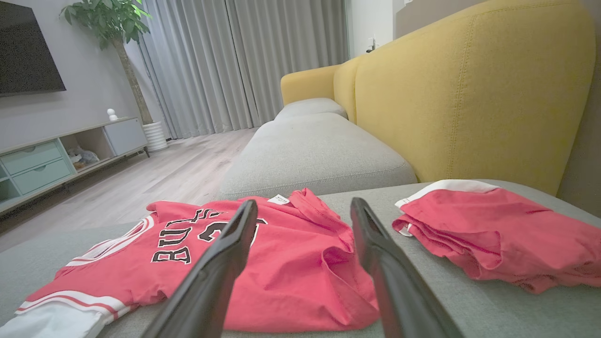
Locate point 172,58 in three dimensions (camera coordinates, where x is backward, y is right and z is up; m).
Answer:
(-3.279, -1.858, 1.875)

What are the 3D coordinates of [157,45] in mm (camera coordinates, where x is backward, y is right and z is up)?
(-3210, -2038, 2029)

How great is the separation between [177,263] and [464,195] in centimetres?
36.9

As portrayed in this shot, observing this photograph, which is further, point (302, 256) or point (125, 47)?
point (125, 47)

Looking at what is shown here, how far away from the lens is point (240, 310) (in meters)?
0.202

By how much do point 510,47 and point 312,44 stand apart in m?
3.276

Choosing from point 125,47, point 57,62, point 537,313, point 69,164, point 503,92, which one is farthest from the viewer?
point 125,47

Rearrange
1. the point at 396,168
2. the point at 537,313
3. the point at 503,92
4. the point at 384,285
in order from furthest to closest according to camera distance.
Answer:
the point at 396,168 → the point at 503,92 → the point at 537,313 → the point at 384,285

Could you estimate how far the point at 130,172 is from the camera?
2.254 m

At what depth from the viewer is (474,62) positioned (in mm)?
437

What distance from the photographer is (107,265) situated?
30.5 centimetres

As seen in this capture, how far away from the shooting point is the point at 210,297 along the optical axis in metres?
0.065

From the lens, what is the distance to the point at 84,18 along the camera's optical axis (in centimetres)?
232.4

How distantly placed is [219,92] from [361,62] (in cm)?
274.8

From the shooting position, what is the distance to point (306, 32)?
3124mm

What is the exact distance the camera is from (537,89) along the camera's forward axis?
43.0 centimetres

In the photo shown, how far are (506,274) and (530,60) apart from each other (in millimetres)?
471

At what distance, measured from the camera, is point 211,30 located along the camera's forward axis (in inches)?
123.25

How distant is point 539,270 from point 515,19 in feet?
1.604

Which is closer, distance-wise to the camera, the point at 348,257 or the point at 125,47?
the point at 348,257

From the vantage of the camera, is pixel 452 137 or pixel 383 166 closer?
pixel 452 137

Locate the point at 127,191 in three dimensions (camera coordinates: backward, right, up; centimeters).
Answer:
(-177.3, -134.4, -2.8)

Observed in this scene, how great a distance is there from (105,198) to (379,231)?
221.4cm
